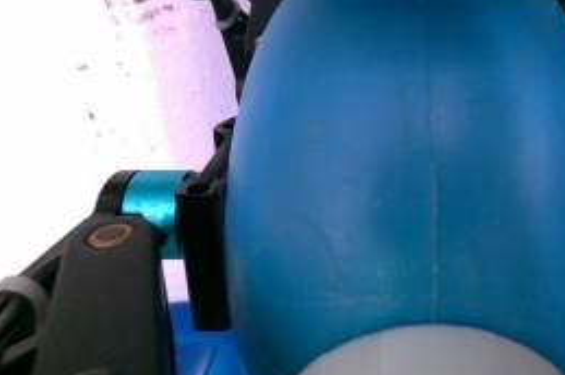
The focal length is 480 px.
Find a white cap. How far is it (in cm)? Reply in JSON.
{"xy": [428, 367], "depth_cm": 5.5}
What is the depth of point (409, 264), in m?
0.063
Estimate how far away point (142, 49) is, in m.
0.292
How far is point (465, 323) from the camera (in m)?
0.063
